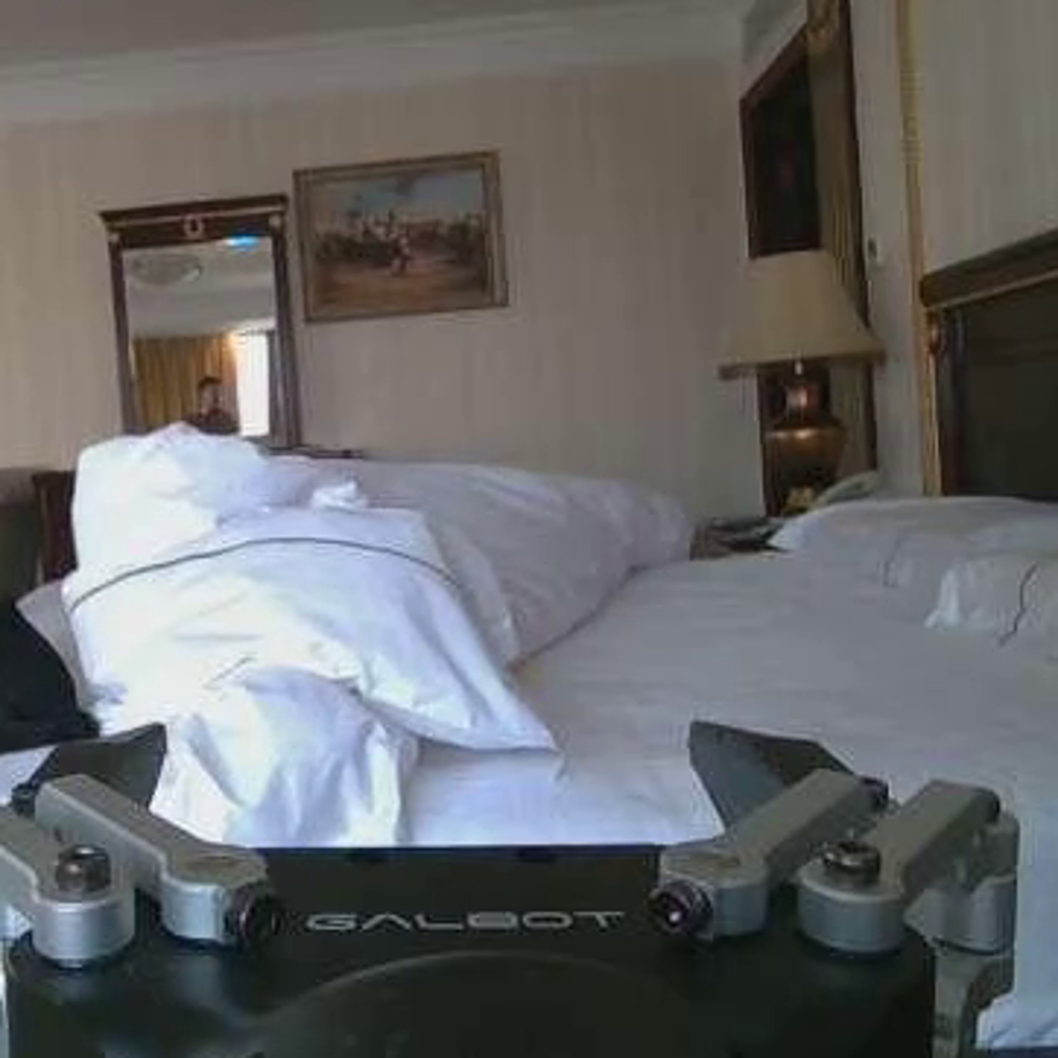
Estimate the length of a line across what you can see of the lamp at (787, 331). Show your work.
True size ≈ 56.3 cm
Edge pixels: (754, 262), (844, 449)
Size in pixels = sqrt((844 - 754)^2 + (449 - 262)^2) = 208 px
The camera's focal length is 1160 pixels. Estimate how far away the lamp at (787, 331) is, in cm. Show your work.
Distance from the camera = focal length * true size / size in pixels = 1160 * 56.3 / 208 = 314.0 cm
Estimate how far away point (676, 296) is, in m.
4.38
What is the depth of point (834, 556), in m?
2.29
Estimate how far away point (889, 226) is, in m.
3.00
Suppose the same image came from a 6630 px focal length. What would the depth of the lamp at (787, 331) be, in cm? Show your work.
Distance from the camera = focal length * true size / size in pixels = 6630 * 56.3 / 208 = 1794.6 cm
